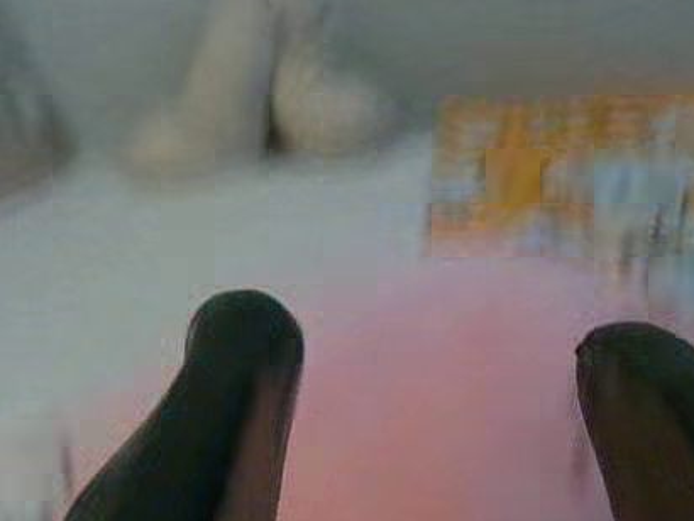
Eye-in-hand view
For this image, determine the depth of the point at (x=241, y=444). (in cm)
7.1
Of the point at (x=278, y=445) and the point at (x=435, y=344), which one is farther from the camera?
point at (x=435, y=344)
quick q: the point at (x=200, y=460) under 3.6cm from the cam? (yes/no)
No.
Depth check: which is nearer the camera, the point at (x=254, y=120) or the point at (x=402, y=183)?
point at (x=402, y=183)
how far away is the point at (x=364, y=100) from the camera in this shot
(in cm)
113.8
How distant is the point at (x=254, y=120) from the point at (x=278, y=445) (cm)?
114.1
